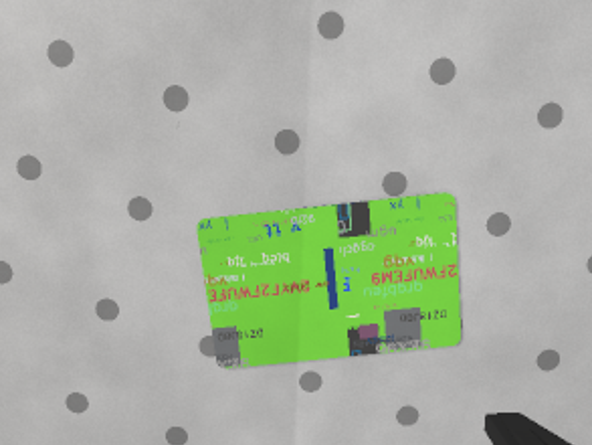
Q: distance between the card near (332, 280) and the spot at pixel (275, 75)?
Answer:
About 0.069 meters
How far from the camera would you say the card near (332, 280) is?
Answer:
About 0.232 meters
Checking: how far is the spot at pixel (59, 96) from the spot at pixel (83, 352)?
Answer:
About 0.087 meters
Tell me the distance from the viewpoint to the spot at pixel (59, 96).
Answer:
About 0.220 meters
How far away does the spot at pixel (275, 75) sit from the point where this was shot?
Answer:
About 0.219 meters
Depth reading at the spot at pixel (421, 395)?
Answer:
About 0.241 meters
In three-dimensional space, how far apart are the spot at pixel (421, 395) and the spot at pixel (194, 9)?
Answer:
About 0.150 meters
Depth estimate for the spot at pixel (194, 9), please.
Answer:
About 0.215 meters
